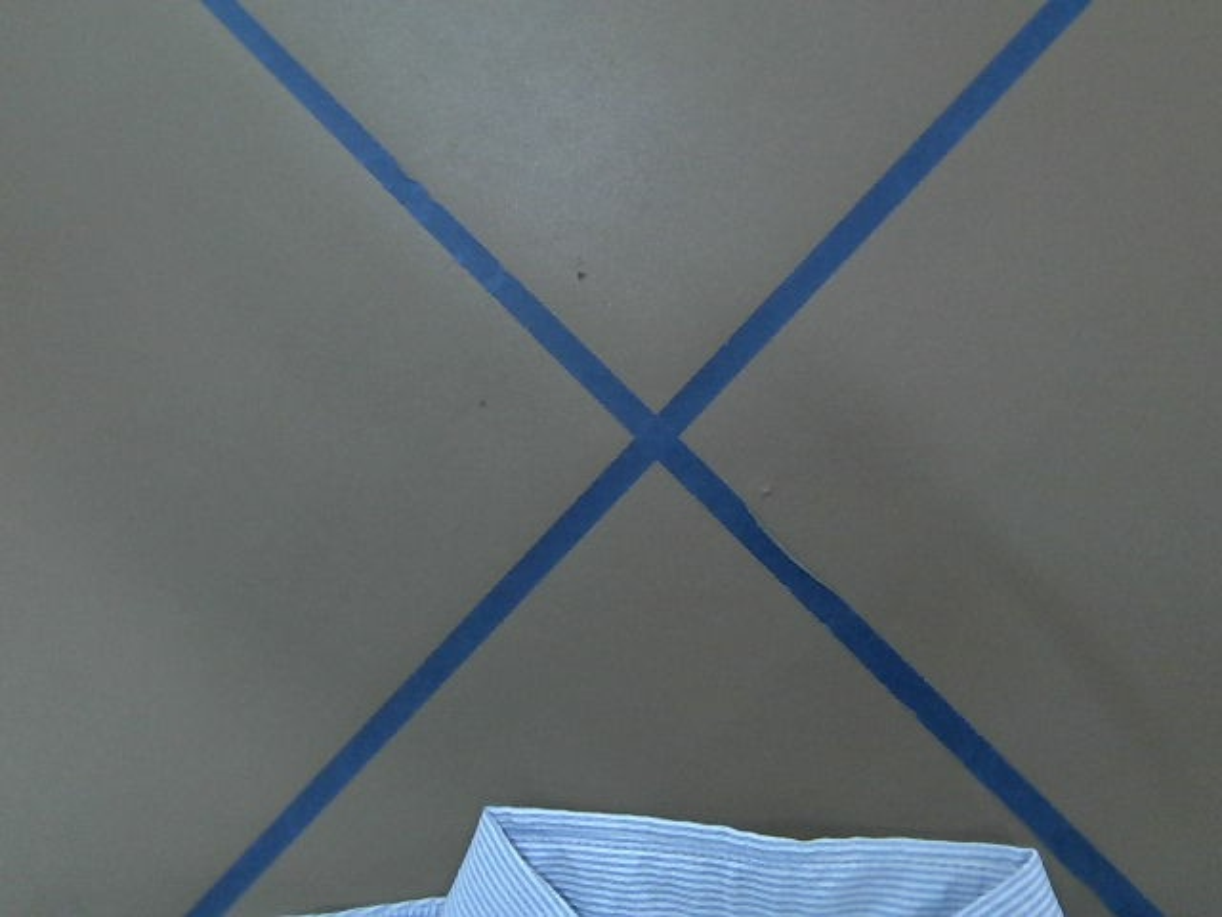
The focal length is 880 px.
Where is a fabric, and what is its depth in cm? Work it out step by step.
Position in the image: (537, 860)
Edges: (464, 862), (1039, 862)
Size in pixels = 1039 - 464 = 575 px
True size ≈ 17.0 cm
Depth = focal length · true size / size in pixels = 880 · 17.0 / 575 = 26.0 cm
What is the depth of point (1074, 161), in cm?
26.4
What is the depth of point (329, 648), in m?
0.306
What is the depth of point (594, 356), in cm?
29.4
